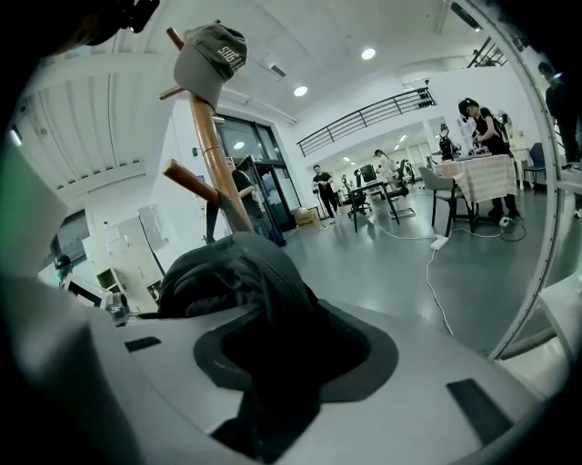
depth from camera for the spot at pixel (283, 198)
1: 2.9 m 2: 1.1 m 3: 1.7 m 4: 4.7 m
4
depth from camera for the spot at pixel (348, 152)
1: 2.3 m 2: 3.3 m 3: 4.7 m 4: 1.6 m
3
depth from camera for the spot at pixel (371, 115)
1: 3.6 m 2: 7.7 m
1
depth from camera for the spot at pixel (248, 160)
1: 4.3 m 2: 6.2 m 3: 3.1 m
3
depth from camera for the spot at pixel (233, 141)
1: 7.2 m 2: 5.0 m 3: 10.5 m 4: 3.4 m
4
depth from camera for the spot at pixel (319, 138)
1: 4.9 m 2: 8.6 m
1
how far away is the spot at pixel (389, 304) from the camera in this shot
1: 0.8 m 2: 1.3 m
1
